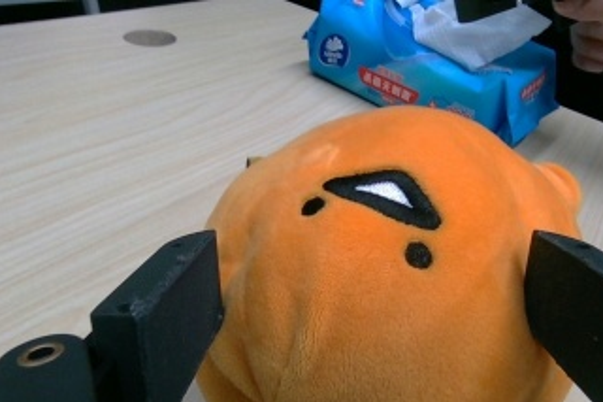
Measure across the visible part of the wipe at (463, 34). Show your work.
Physical span ≈ 8.7 cm
Edge pixels: (414, 32), (530, 38)
Apparent span = √((530 - 414)² + (38 - 32)²) = 116 px
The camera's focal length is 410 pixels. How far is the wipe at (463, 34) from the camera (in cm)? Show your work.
Distance = focal length × physical span / apparent span = 410 × 8.7 / 116 = 30.7 cm
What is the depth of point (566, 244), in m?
0.084
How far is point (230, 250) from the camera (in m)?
0.101
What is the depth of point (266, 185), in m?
0.105
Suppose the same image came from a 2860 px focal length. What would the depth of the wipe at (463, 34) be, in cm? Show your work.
Distance = focal length × physical span / apparent span = 2860 × 8.7 / 116 = 214.5 cm
